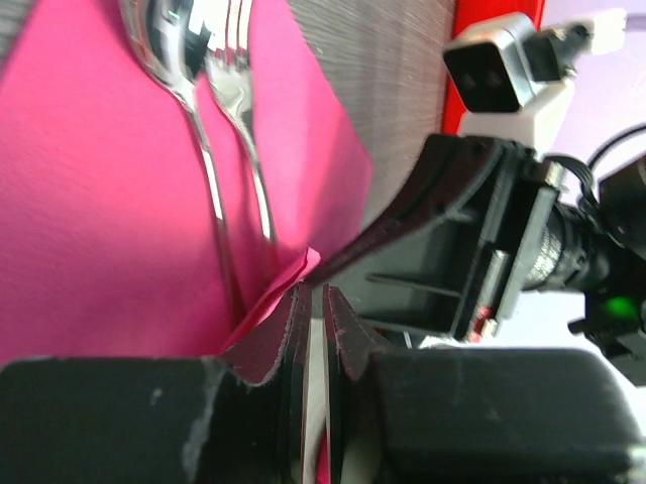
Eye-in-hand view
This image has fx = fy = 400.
Is it true that the part of the napkin @ <111, 266> is anywhere but the right half of the image? yes
In a left-to-right scan of the image, is the napkin @ <111, 266> met after or before the midpoint? before
